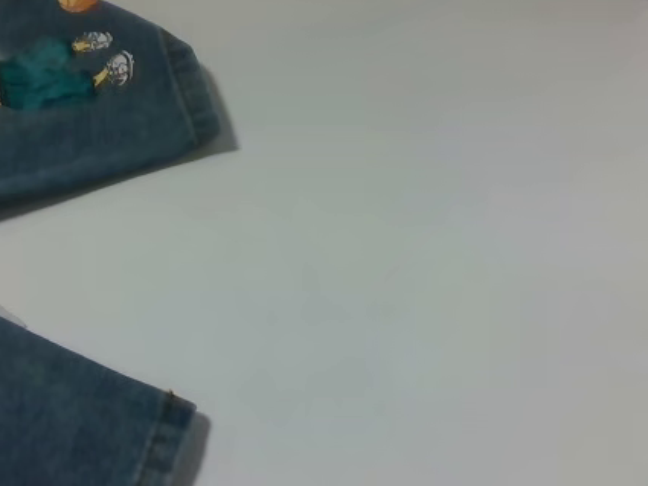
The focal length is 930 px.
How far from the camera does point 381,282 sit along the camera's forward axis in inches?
19.40

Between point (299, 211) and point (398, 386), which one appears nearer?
point (398, 386)

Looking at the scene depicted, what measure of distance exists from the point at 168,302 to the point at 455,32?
1.001 ft

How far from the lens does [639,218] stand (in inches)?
21.38

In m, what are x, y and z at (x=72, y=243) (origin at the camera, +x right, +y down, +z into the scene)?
(-0.135, 0.000, 0.492)

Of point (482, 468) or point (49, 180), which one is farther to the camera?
point (49, 180)

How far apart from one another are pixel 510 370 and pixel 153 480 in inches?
7.11

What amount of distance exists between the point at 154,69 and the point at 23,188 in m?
0.118

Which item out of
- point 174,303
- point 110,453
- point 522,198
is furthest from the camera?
point 522,198

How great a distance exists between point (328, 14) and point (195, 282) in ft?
0.856

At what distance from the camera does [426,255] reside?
509 mm

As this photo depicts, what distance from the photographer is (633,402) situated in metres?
0.454

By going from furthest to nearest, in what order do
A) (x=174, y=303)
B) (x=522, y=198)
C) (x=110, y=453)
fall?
1. (x=522, y=198)
2. (x=174, y=303)
3. (x=110, y=453)

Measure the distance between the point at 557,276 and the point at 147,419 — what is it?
23.2 cm

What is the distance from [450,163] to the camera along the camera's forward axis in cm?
56.2

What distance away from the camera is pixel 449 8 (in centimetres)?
67.3

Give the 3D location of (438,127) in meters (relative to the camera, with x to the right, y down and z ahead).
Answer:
(0.071, -0.072, 0.584)

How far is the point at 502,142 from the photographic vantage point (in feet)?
1.898

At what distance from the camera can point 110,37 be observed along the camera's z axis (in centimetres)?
58.4

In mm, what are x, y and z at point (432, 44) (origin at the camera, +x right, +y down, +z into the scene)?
(73, -135, 643)

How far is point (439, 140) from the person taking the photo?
0.576m

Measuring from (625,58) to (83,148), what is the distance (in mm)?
368

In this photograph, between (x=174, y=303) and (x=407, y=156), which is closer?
(x=174, y=303)
